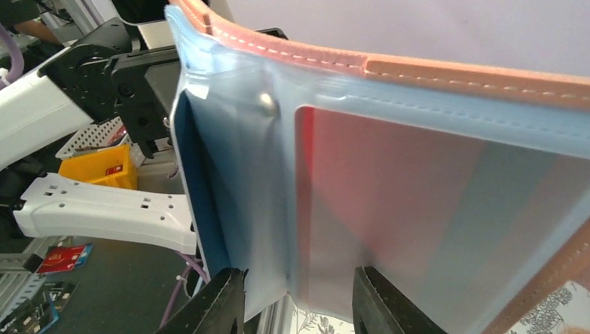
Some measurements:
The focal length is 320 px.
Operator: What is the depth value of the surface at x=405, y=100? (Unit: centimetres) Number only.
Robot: 6.5
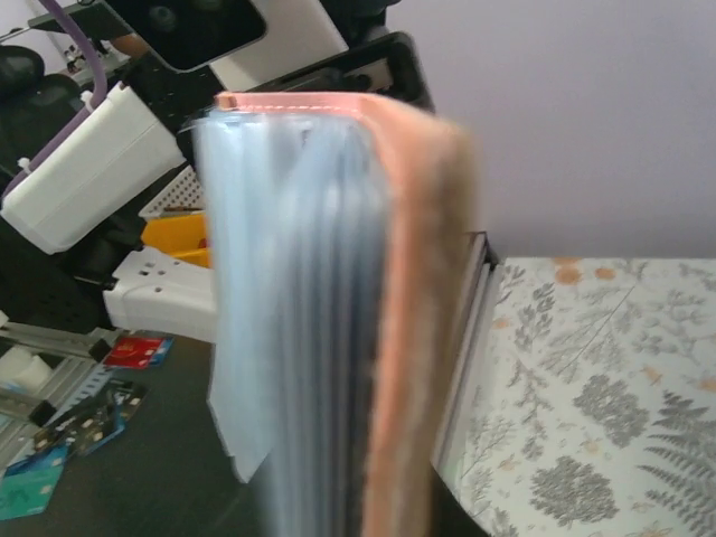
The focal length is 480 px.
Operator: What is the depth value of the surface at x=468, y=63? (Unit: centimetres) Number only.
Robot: 53.2
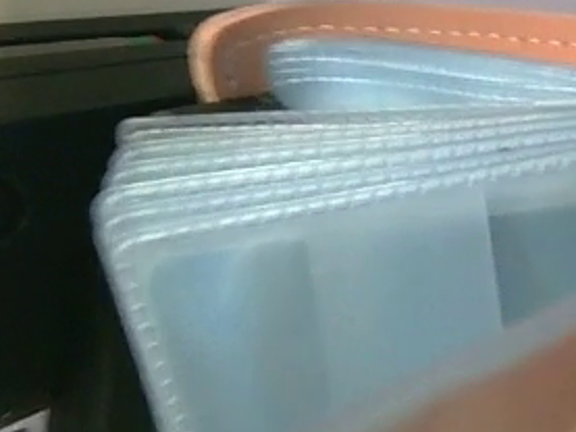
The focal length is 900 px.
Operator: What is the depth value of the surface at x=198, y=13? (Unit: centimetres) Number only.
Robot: 14.4
